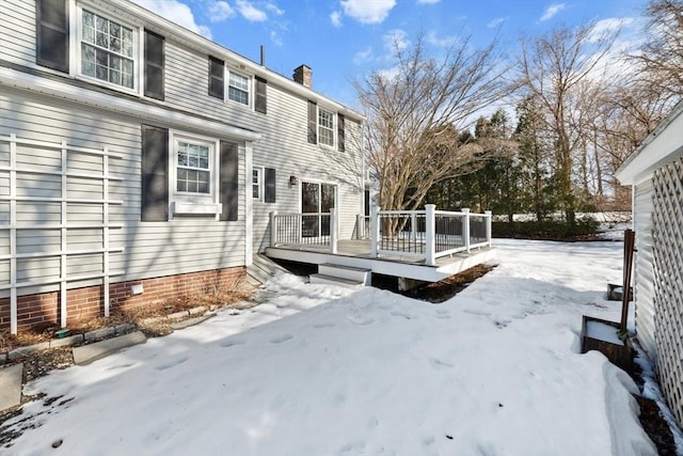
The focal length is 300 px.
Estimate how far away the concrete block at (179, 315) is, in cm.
485.9
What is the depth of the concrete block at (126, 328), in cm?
428.3
